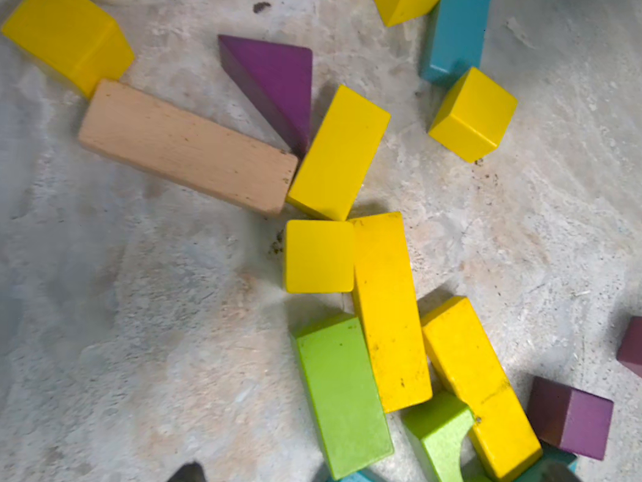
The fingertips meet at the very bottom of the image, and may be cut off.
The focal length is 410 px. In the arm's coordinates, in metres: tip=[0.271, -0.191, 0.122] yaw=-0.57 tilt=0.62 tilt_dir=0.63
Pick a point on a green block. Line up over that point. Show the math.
Green block: pixel (341, 397)
Spot straight below the gripper: (322, 390)
Error right in the image ~ 0.009 m
Error up in the image ~ -0.004 m
Image right, in the arm's axes = (cos(yaw), sin(yaw)) = (cos(-0.57), sin(-0.57)) = (0.842, -0.540)
Image up, in the arm's axes = (-sin(yaw), cos(yaw)) = (0.540, 0.842)
Move = error right * image right + error up * image up = 0.009 * (0.842, -0.540) + (-0.004) * (0.540, 0.842) = (0.005, -0.008) m
New position = tip + move = (0.271, -0.191) + (0.005, -0.008) = (0.276, -0.199) m
Length of the move = sqrt(0.005**2 + (-0.008)**2) = 0.009 m
Already lined up (within 0.02 m)? 0.009 < 0.02, so yes
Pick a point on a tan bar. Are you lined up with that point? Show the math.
Tan bar: pixel (186, 147)
Spot straight below the gripper: (322, 390)
Error right in the image ~ -0.060 m
Error up in the image ~ 0.099 m
Image right, in the arm's axes = (cos(yaw), sin(yaw)) = (cos(-0.57), sin(-0.57)) = (0.842, -0.540)
Image up, in the arm's axes = (-sin(yaw), cos(yaw)) = (0.540, 0.842)
Move = error right * image right + error up * image up = -0.060 * (0.842, -0.540) + 0.099 * (0.540, 0.842) = (0.003, 0.116) m
New position = tip + move = (0.271, -0.191) + (0.003, 0.116) = (0.274, -0.075) m
Length of the move = sqrt(0.003**2 + 0.116**2) = 0.116 m
Lined up (within 0.02 m)? 0.116 >= 0.02, so no
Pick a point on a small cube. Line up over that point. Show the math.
Small cube: pixel (317, 255)
Spot straight below the gripper: (322, 390)
Error right in the image ~ -0.003 m
Error up in the image ~ 0.054 m
Image right, in the arm's axes = (cos(yaw), sin(yaw)) = (cos(-0.57), sin(-0.57)) = (0.842, -0.540)
Image up, in the arm's axes = (-sin(yaw), cos(yaw)) = (0.540, 0.842)
Move = error right * image right + error up * image up = -0.003 * (0.842, -0.540) + 0.054 * (0.540, 0.842) = (0.027, 0.047) m
New position = tip + move = (0.271, -0.191) + (0.027, 0.047) = (0.298, -0.144) m
Length of the move = sqrt(0.027**2 + 0.047**2) = 0.054 m
Already lined up (within 0.02 m)? 0.054 >= 0.02, so no
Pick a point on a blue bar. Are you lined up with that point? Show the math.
Blue bar: pixel (455, 26)
Spot straight below the gripper: (322, 390)
Error right in the image ~ 0.073 m
Error up in the image ~ 0.174 m
Image right, in the arm's axes = (cos(yaw), sin(yaw)) = (cos(-0.57), sin(-0.57)) = (0.842, -0.540)
Image up, in the arm's axes = (-sin(yaw), cos(yaw)) = (0.540, 0.842)
Move = error right * image right + error up * image up = 0.073 * (0.842, -0.540) + 0.174 * (0.540, 0.842) = (0.155, 0.107) m
New position = tip + move = (0.271, -0.191) + (0.155, 0.107) = (0.426, -0.084) m
Length of the move = sqrt(0.155**2 + 0.107**2) = 0.188 m
Lined up (within 0.02 m)? 0.188 >= 0.02, so no
